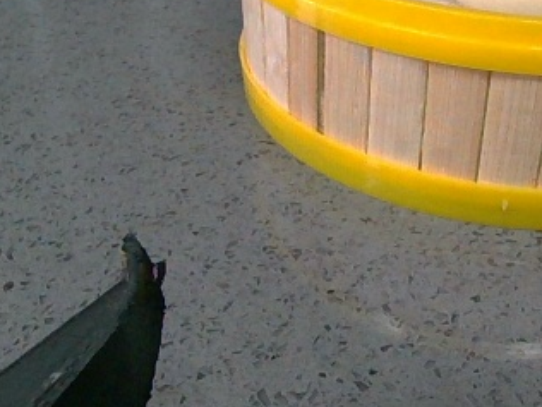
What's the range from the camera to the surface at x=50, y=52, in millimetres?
321 millimetres.

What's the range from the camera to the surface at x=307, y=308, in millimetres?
183 millimetres.

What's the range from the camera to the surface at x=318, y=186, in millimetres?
227 millimetres.

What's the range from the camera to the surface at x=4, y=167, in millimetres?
245 millimetres.

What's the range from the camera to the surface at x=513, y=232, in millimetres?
202 millimetres.

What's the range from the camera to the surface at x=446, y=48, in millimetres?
176 millimetres.

